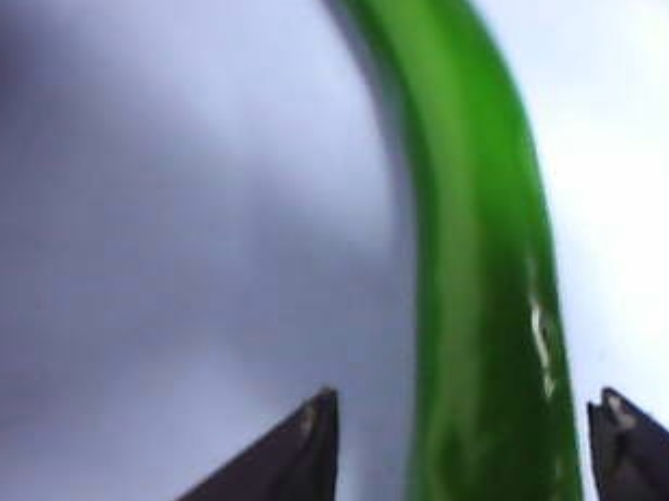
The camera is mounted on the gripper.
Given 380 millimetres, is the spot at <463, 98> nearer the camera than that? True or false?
true
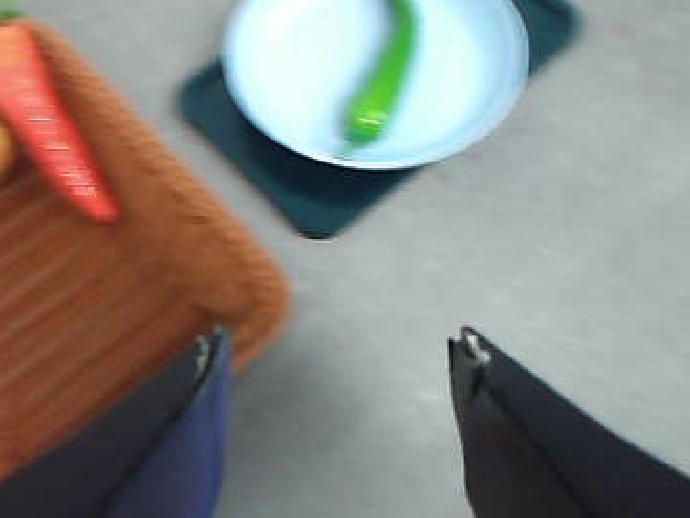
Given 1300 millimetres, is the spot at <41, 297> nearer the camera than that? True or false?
true
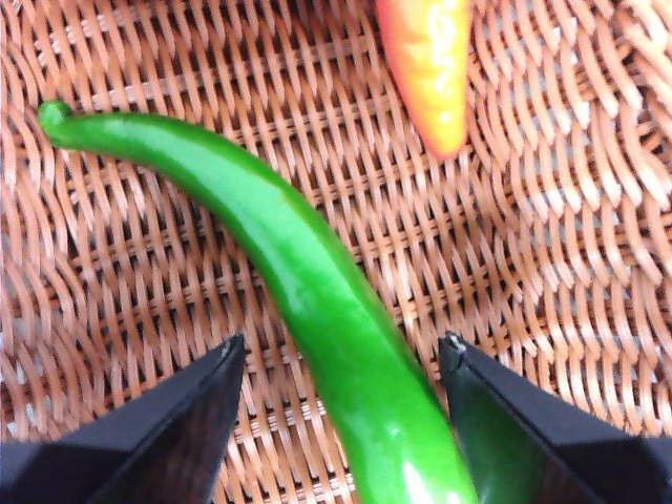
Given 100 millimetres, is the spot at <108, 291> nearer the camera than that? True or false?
false
